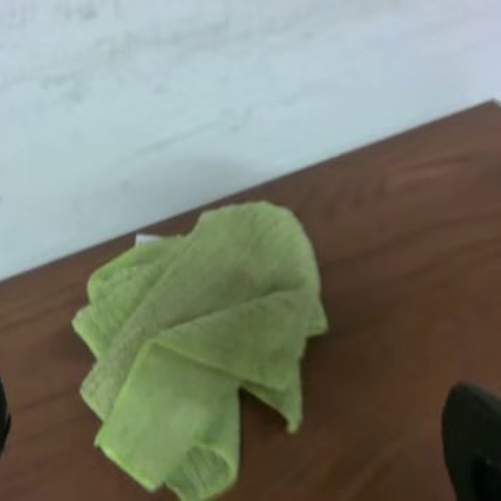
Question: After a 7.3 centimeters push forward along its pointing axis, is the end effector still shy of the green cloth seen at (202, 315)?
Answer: Yes

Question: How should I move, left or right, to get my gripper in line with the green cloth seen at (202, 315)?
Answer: Left!

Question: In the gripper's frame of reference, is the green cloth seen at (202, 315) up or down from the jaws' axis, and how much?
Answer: 9.1 centimeters down

